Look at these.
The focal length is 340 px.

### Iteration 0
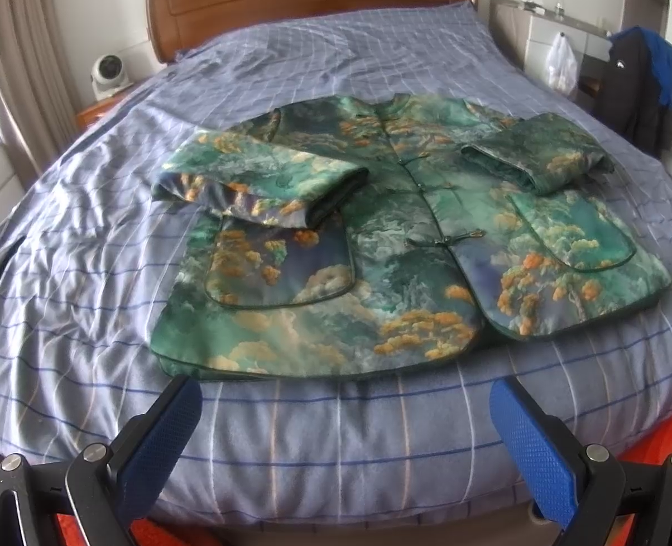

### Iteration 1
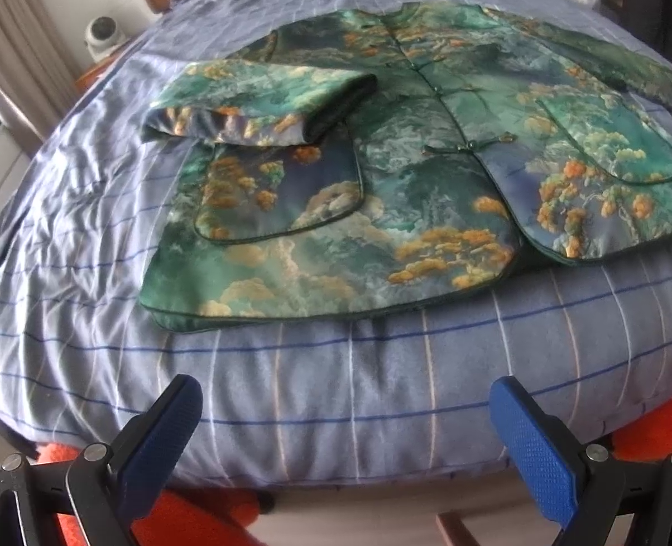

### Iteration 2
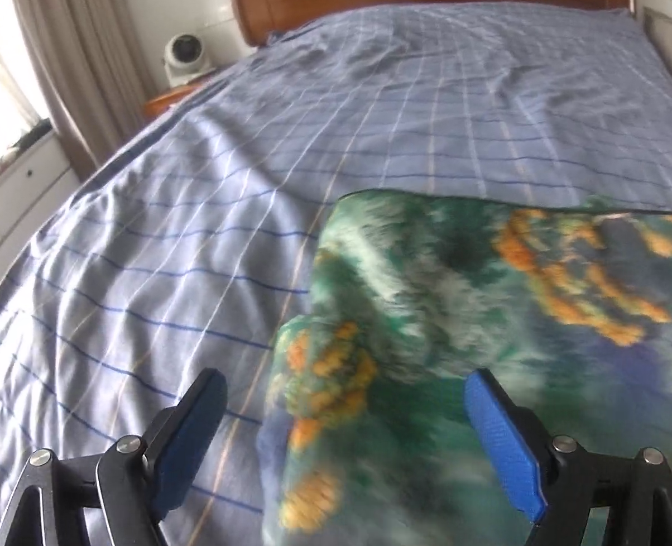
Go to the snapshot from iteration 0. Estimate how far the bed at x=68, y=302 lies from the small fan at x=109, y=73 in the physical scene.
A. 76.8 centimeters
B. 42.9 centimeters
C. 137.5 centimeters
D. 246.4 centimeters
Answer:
D. 246.4 centimeters
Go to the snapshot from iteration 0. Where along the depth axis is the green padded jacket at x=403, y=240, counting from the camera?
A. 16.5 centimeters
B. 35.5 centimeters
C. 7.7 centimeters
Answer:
B. 35.5 centimeters
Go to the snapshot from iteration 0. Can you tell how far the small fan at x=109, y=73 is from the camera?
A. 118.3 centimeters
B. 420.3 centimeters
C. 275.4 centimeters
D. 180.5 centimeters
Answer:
D. 180.5 centimeters
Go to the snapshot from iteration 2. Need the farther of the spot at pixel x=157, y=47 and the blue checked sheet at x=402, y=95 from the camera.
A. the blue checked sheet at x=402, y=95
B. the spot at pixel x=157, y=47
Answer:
B. the spot at pixel x=157, y=47
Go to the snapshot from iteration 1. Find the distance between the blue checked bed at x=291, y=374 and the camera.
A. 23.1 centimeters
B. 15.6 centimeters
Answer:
A. 23.1 centimeters
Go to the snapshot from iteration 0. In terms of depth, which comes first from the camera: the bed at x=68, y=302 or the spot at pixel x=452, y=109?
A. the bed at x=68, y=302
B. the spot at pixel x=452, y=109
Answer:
A. the bed at x=68, y=302
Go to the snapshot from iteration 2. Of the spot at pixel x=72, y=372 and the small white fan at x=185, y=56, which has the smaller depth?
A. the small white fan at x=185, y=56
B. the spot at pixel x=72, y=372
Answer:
B. the spot at pixel x=72, y=372
